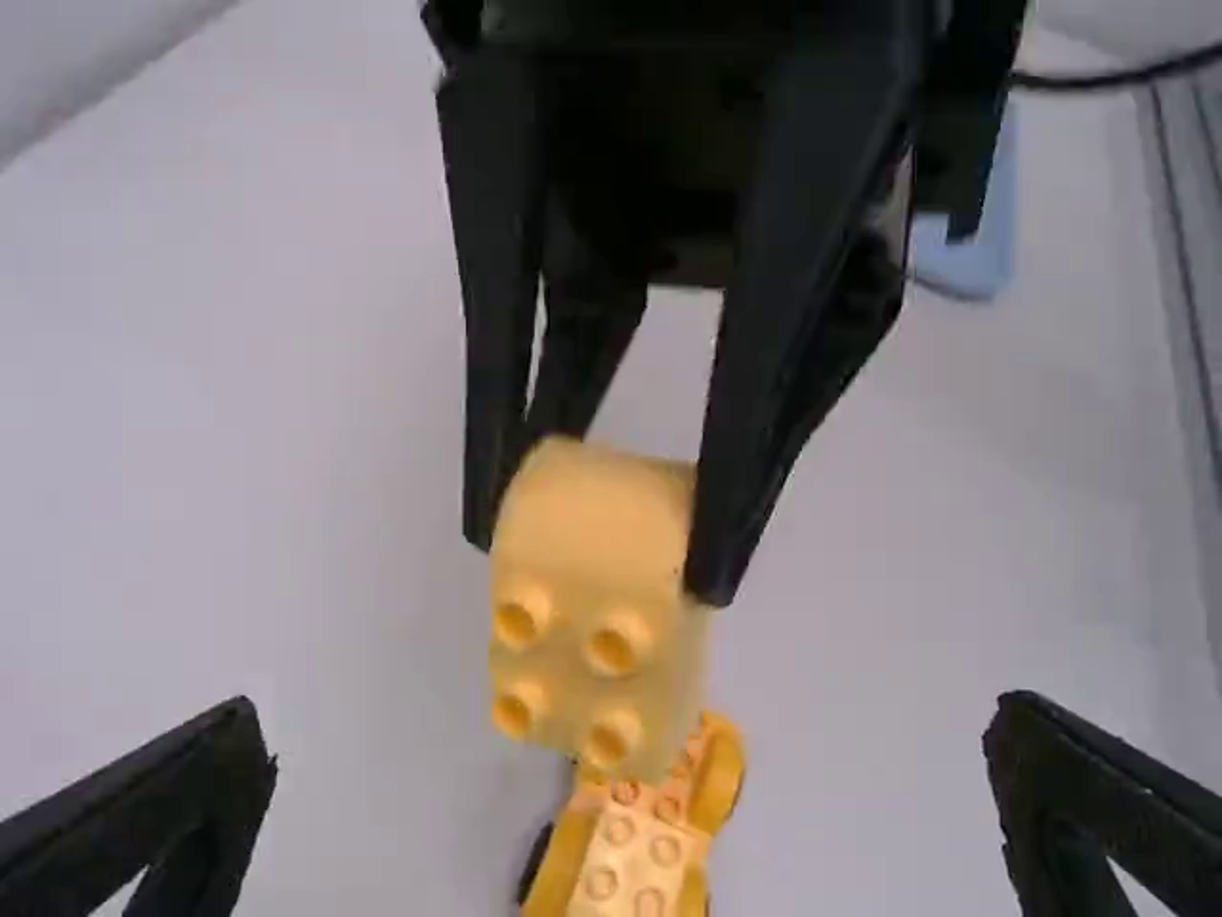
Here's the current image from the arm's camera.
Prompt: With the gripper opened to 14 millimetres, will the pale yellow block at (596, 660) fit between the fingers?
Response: no

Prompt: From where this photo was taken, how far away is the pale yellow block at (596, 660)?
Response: Its depth is about 10.9 centimetres.

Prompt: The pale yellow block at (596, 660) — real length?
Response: It measures roughly 4.9 centimetres.

